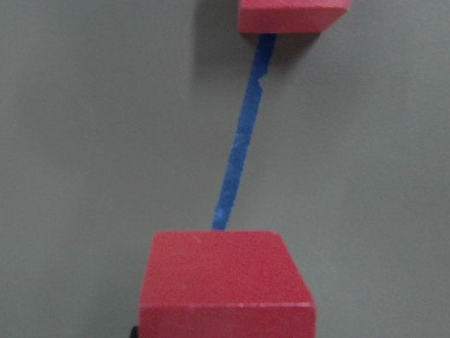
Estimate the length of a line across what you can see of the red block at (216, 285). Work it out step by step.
True span ≈ 4.8 cm
Edges: (144, 285), (305, 285)
Apparent span = 305 − 144 = 161 px
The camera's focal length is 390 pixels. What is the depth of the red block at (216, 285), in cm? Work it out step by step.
Distance = focal length × true span ÷ apparent span = 390 × 4.8 ÷ 161 = 11.6 cm
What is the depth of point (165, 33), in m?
0.219
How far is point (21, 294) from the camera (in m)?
0.232
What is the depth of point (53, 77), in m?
0.225
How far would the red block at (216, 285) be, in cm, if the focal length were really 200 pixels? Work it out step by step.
Distance = focal length × true span ÷ apparent span = 200 × 4.8 ÷ 161 = 6.0 cm
